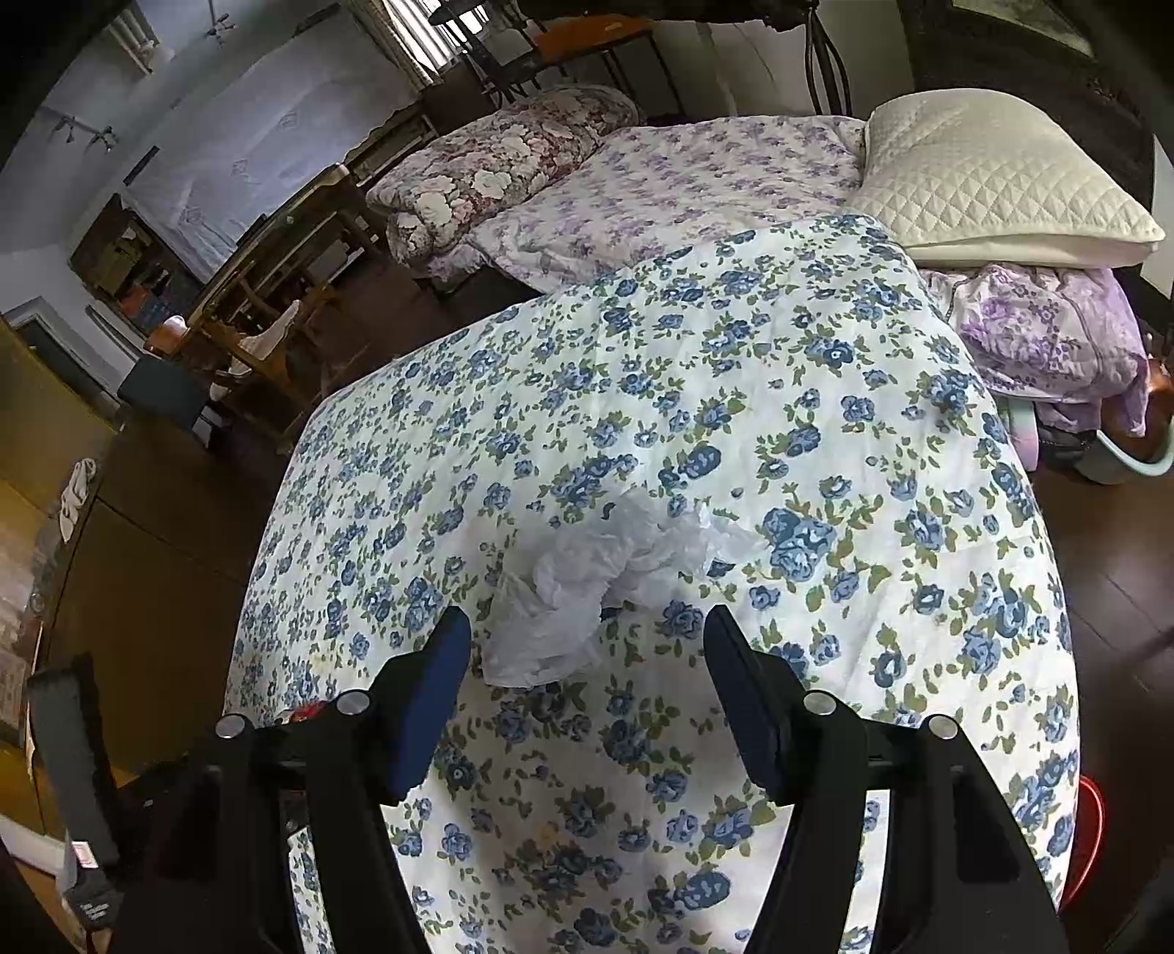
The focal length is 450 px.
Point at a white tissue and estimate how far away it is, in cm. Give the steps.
Pixel: (629, 555)
Edge pixels: (485, 640), (728, 519)
Size in pixels = sqrt((728 - 485)^2 + (640 - 519)^2) = 271 px
True size: about 10.5 cm
Distance from the camera = focal length * true size / size in pixels = 450 * 10.5 / 271 = 17.4 cm
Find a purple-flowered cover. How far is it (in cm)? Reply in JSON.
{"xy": [491, 164], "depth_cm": 91.8}
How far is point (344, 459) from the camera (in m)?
0.30
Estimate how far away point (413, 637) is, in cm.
19.3
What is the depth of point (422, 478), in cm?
24.7
